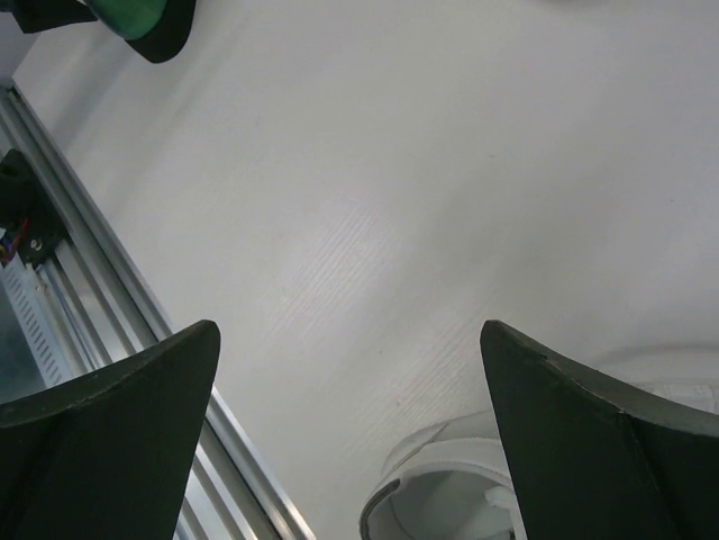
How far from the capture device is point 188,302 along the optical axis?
416 mm

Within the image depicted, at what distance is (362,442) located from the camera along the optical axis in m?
0.315

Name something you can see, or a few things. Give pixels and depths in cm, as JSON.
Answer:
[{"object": "white sneaker", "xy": [449, 495], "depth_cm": 24.6}]

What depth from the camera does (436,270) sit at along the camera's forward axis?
0.319 meters

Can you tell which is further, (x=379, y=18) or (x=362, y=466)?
(x=379, y=18)

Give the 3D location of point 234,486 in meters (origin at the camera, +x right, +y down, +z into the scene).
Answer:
(-0.101, 0.172, 0.354)

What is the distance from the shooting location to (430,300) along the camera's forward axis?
0.316 m

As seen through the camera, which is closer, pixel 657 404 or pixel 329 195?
pixel 657 404

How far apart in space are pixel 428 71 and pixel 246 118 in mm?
185

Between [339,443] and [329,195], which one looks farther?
[329,195]

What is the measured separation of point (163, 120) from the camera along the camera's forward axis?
19.29 inches

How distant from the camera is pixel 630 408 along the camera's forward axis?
7.8cm

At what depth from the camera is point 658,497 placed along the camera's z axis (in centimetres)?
6.4

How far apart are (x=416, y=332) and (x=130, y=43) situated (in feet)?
1.510

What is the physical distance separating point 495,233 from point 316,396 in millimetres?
180

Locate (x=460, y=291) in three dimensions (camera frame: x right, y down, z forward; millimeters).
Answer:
(70, 13, 308)

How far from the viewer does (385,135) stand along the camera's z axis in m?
0.361

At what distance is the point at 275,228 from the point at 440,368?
188mm
